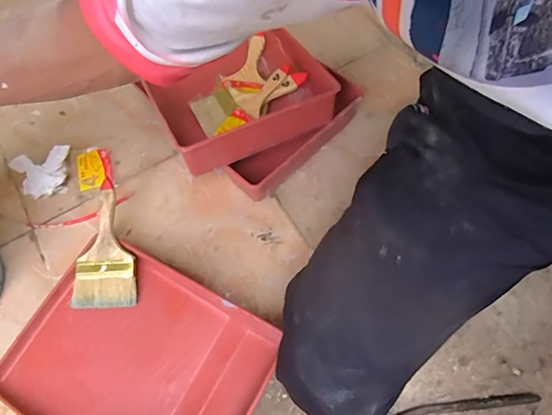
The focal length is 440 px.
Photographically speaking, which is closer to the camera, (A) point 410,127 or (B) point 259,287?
(A) point 410,127

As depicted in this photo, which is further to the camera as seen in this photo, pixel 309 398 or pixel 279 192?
pixel 279 192

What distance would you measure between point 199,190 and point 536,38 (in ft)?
2.022

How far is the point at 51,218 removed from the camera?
0.777 meters

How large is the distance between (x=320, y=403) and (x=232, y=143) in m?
0.387

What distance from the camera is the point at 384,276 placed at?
437mm

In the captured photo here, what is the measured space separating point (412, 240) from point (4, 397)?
0.606 metres

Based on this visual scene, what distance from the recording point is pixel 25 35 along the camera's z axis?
0.372 meters

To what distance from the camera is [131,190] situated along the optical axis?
79.3 cm

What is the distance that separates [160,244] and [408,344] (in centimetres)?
46.5

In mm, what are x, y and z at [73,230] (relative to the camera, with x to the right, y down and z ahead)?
(-364, 41, 771)

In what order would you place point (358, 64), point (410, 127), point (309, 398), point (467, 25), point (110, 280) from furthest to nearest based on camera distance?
point (358, 64), point (110, 280), point (410, 127), point (309, 398), point (467, 25)

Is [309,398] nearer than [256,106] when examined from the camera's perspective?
Yes

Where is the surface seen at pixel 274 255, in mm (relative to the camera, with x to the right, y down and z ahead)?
(-4, 81, 737)

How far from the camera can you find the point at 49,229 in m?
0.767

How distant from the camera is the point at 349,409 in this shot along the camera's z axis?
0.425 m

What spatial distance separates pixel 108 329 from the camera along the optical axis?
66.7 cm

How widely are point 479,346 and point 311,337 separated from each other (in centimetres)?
38.5

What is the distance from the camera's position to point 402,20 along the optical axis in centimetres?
26.5

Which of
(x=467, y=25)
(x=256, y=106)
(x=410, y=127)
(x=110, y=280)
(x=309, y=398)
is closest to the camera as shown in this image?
(x=467, y=25)

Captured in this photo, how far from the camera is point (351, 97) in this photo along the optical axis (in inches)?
30.34

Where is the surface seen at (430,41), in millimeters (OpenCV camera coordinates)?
(96, -103, 275)

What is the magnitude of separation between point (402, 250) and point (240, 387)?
0.361 meters
